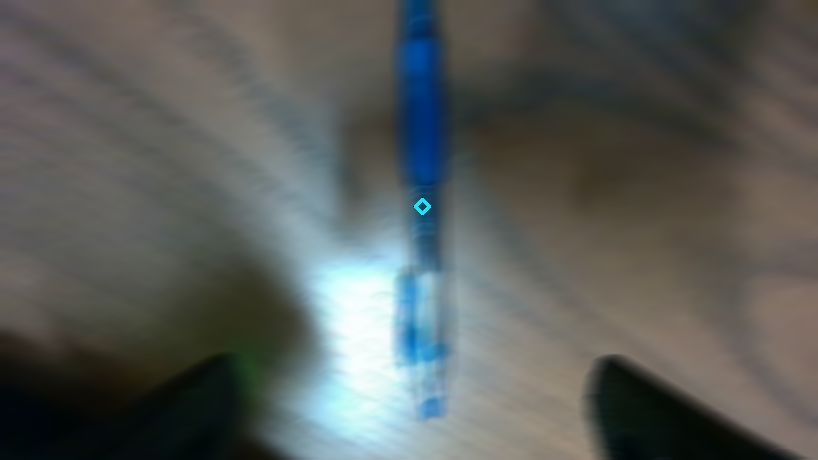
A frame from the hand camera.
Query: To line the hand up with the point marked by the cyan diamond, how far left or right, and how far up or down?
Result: Shift 4 mm right and 22 mm up.
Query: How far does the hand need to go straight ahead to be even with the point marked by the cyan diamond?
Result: Around 48 mm forward.
